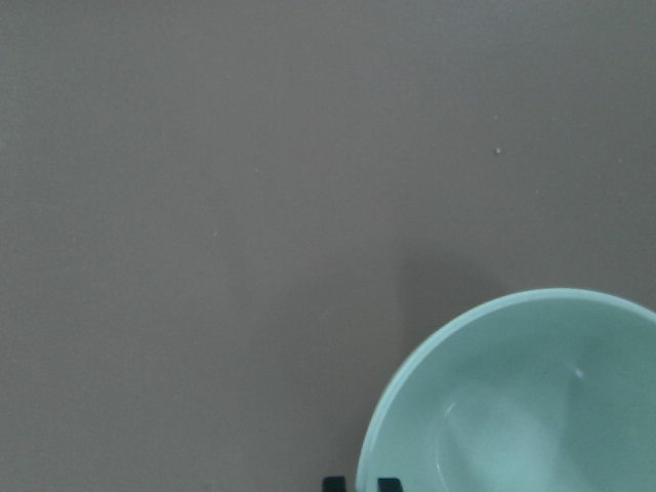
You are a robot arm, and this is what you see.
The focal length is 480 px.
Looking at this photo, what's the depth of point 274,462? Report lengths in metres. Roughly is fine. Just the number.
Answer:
0.20
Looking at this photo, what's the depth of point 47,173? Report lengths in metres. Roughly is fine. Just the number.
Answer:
0.21
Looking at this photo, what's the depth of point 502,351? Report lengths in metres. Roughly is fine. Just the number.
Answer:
0.19
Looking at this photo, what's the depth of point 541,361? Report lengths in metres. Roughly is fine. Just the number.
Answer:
0.19
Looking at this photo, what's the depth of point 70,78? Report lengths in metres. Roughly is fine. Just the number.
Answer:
0.21
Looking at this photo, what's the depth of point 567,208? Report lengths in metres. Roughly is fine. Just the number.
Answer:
0.22
